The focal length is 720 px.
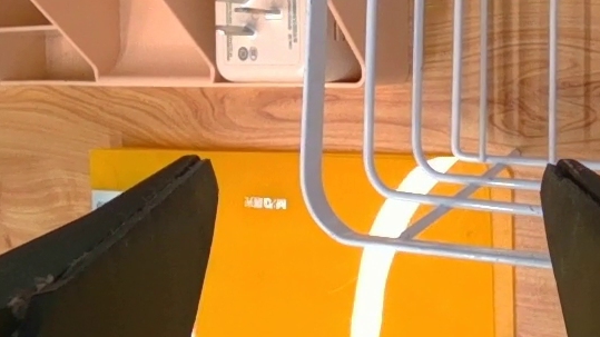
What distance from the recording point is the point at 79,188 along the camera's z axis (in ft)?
1.549

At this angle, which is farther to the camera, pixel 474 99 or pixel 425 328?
pixel 425 328

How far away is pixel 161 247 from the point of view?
4.83 inches

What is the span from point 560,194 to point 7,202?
454mm

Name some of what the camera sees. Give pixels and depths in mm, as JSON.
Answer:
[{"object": "white plug", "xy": [258, 17], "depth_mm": 301}]

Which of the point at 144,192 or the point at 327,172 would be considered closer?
the point at 144,192

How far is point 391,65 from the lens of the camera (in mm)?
317

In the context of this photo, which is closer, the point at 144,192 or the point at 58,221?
the point at 144,192

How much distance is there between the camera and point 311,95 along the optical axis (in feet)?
0.759

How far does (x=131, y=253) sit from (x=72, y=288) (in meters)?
0.019

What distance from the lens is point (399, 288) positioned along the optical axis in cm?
34.9

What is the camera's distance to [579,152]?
0.294 metres

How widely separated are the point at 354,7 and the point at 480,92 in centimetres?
7.0

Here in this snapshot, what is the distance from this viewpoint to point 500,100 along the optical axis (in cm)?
31.0

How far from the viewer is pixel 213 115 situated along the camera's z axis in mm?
404

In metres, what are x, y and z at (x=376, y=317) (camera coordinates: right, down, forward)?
(0.039, 0.072, 0.357)

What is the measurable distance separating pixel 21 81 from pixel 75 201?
8.9cm

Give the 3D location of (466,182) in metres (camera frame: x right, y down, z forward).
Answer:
(0.064, 0.005, 0.269)
